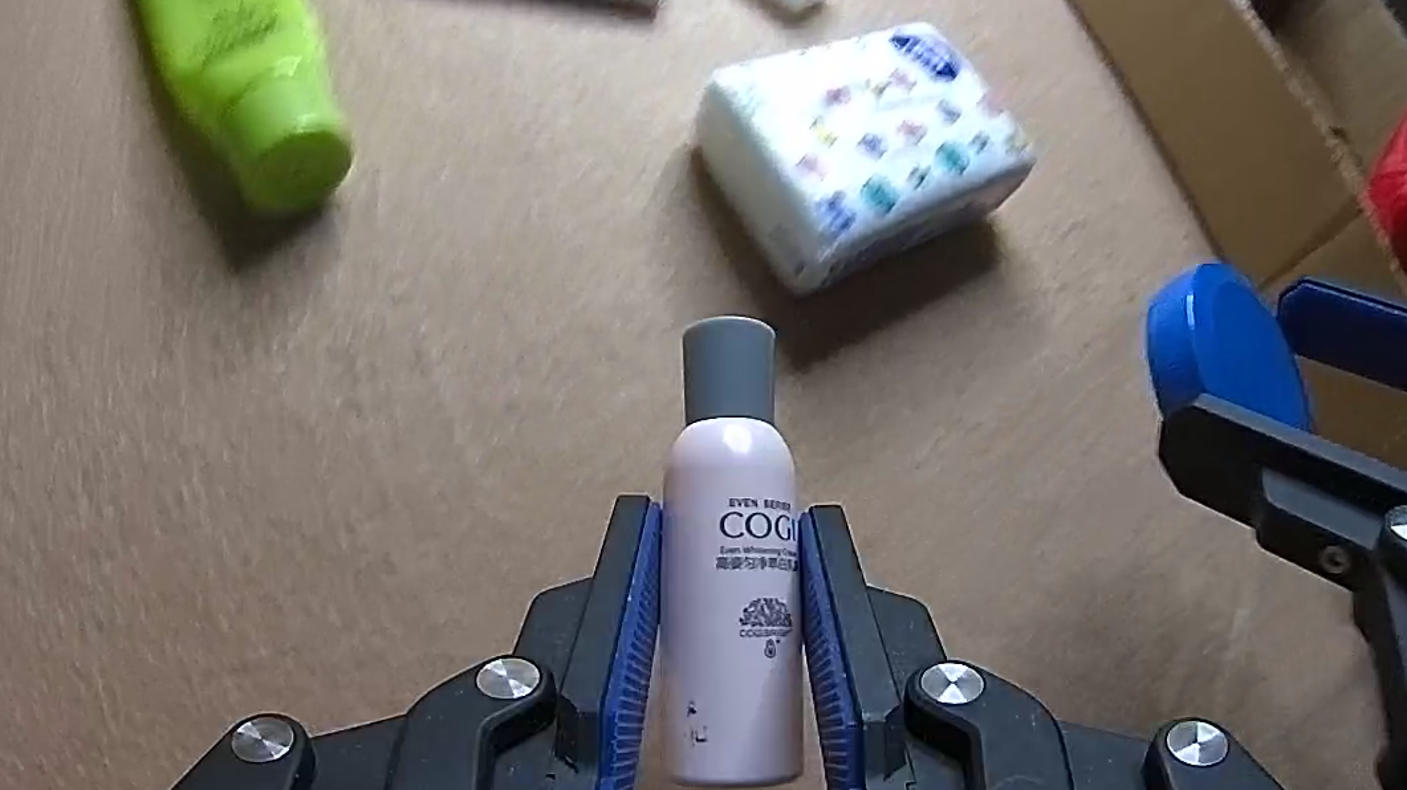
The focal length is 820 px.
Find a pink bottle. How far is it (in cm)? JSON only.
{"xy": [727, 610], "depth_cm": 10.7}
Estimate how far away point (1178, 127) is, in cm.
25.0
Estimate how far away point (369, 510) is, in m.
0.148
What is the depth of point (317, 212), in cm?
17.2
